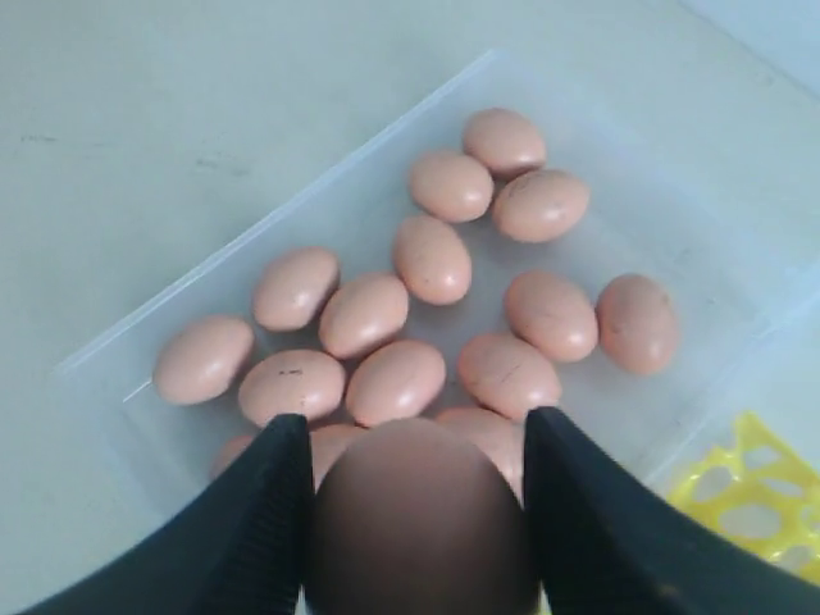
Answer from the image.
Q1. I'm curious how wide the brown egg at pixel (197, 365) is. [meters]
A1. Probably around 0.039 meters.

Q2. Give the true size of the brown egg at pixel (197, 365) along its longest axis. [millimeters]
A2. I make the brown egg at pixel (197, 365) about 56 millimeters.

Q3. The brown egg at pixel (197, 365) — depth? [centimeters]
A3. Roughly 33.5 centimeters.

